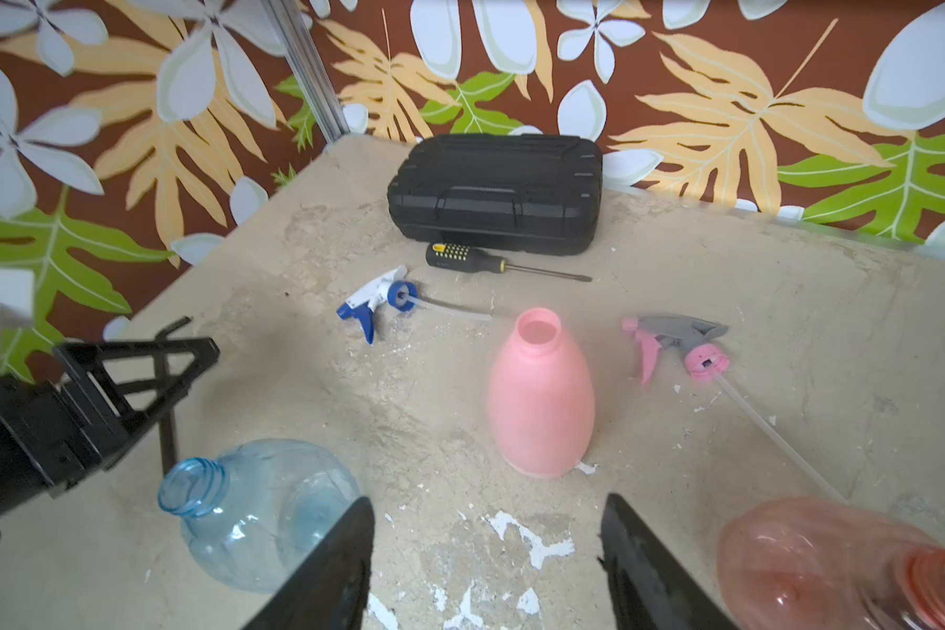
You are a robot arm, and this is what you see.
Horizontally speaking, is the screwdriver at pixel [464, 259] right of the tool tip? Nope
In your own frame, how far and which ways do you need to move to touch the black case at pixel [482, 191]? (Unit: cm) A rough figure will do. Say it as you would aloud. One centimetre left, three centimetres up and thirty-five centimetres forward
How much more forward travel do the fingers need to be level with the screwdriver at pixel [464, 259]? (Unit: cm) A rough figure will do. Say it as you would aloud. Thirty-two centimetres
